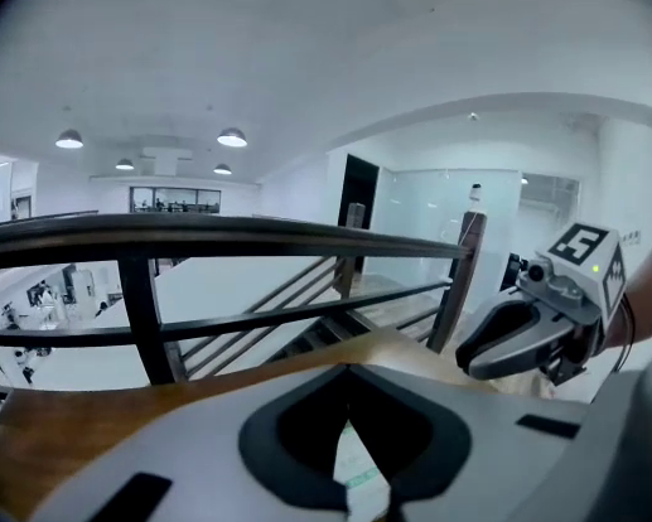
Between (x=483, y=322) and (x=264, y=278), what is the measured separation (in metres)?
1.988

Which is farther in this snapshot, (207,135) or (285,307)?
(207,135)

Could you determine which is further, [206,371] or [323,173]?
[323,173]

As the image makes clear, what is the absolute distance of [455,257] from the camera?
999mm

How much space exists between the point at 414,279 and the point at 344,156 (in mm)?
2738

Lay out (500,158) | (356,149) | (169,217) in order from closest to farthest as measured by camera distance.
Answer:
(169,217) → (500,158) → (356,149)

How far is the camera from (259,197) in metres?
6.614

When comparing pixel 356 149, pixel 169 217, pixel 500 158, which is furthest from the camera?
pixel 356 149

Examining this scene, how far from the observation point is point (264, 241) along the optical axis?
0.381 meters

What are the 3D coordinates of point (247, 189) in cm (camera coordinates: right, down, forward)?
(-284.2, -259.4, 650.4)

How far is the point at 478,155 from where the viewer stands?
2428mm

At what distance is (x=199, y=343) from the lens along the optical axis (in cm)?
165.6

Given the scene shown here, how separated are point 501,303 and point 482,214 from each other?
1349 mm

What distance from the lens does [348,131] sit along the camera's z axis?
2.154 m

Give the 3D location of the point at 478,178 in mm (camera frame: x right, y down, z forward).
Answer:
(2519, -1432, 2499)

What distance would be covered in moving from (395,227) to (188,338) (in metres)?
4.113

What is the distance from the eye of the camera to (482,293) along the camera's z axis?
248.7cm

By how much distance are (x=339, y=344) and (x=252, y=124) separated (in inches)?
204.43

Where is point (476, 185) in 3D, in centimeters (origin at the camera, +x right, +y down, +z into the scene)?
(98.7, -51.8, 101.2)

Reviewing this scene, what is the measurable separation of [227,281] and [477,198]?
2.195 m

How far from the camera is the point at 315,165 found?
345.3 centimetres

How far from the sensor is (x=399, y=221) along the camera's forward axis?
3866 mm

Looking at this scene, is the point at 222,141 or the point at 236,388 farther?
the point at 222,141
